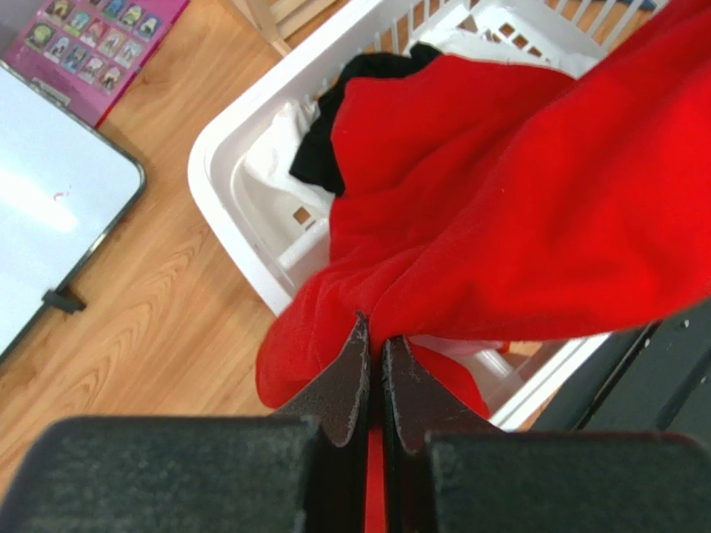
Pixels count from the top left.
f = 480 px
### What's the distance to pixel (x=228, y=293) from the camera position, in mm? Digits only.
503

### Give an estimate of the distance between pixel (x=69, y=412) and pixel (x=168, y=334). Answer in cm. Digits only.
12.6

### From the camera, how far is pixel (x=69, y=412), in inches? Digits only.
19.6

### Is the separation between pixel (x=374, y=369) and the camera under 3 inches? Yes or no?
no

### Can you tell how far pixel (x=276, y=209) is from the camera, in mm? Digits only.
400

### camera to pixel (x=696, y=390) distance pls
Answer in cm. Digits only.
44.5

